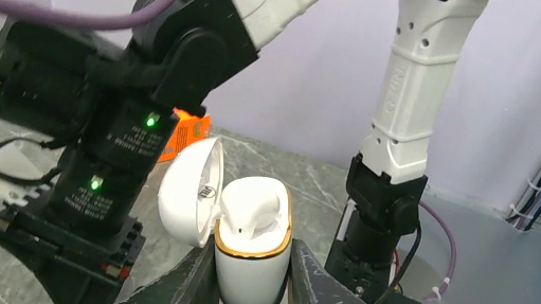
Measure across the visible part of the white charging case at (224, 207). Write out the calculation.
True span ~ 5.2 cm
Edges: (181, 151), (285, 284)
Apparent span = sqrt((285 - 181)**2 + (284 - 151)**2) = 169 px
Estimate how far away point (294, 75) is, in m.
0.77
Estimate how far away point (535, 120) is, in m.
0.68
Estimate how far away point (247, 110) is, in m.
0.83
